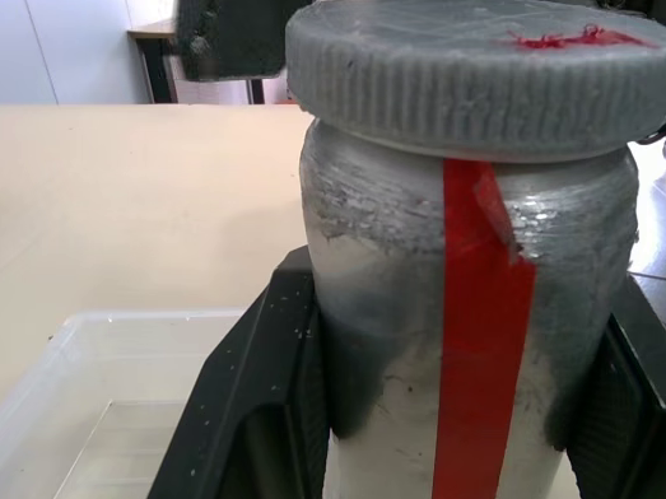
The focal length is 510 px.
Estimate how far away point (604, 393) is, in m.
0.066
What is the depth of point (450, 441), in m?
0.067
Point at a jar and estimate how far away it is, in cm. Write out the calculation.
Location: (460, 350)
Edge pixels: (312, 260), (627, 260)
Apparent size = 627 - 312 = 315 px
Real size ≈ 4.0 cm
Distance = focal length · real size / apparent size = 510 · 4.0 / 315 = 6.5 cm
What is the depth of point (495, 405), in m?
0.064
